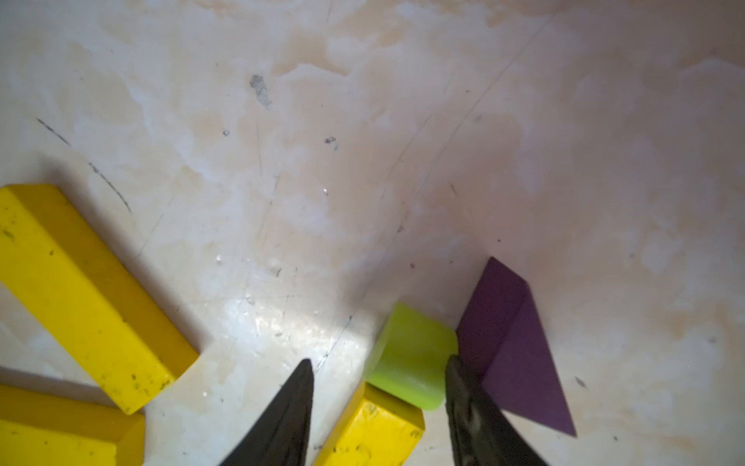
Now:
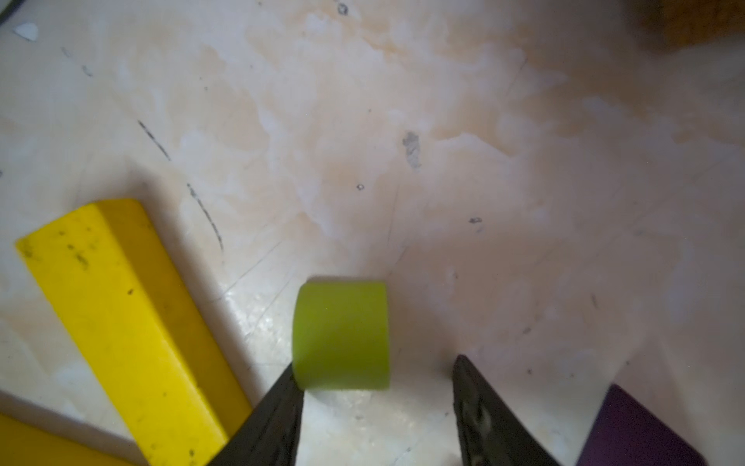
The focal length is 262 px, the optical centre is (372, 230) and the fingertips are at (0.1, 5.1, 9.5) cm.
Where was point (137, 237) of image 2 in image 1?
[54, 212]
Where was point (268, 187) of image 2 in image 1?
[152, 150]
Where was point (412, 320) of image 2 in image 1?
[299, 240]
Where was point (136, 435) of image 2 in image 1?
[89, 370]
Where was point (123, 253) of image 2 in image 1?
[38, 223]
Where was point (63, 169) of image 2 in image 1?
out of view
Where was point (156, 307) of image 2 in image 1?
[76, 263]
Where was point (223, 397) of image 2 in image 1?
[156, 333]
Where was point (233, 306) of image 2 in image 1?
[151, 258]
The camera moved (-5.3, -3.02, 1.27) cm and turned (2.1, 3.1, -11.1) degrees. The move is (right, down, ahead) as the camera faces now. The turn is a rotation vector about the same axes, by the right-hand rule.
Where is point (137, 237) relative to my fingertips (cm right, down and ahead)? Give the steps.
In image 1: (54, 212)
Lens distortion: small
With the camera's turn undone = (54, 212) rotated by (-2.1, -3.1, 11.1) degrees = (28, 154)
Disparity in x = 28 - 137 = -109 px
Pixels from centre = 28 - 372 = -344 px
Depth = (focal length * move right - pixels from centre * move ahead) / disparity = (262 * (-5.3) - (-344) * 1.27) / (-109) = (-1388.6 - (-436.88)) / (-109) = -951.72 / (-109) = 8.7 cm
Right of the camera = (x - centre x) * depth / focal length = (137 - 372) * 8.7 / 262 = -7.8 cm
Down from the camera = (y - centre y) * depth / focal length = (237 - 230) * 8.7 / 262 = 0.2 cm
Offset = (right, down, depth) - fingertips = (-7.8, 0.2, 8.7) - (0.1, 5.1, 9.5) = (-7.9, -4.9, -0.8) cm
Between the fingers? no
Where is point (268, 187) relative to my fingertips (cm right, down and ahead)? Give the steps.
In image 1: (152, 150)
Lens distortion: small
With the camera's turn undone = (152, 150) rotated by (-2.1, -3.1, 11.1) degrees = (150, 113)
Disparity in x = 150 - 268 = -118 px
Pixels from centre = 150 - 372 = -222 px
Depth = (focal length * move right - pixels from centre * move ahead) / disparity = (262 * (-5.3) - (-222) * 1.27) / (-118) = (-1388.6 - (-281.94)) / (-118) = -1106.66 / (-118) = 9.4 cm
Right of the camera = (x - centre x) * depth / focal length = (268 - 372) * 9.4 / 262 = -3.7 cm
Down from the camera = (y - centre y) * depth / focal length = (187 - 230) * 9.4 / 262 = -1.5 cm
Offset = (right, down, depth) - fingertips = (-3.7, -1.5, 9.4) - (0.1, 5.1, 9.5) = (-3.8, -6.6, -0.1) cm
Between the fingers? no
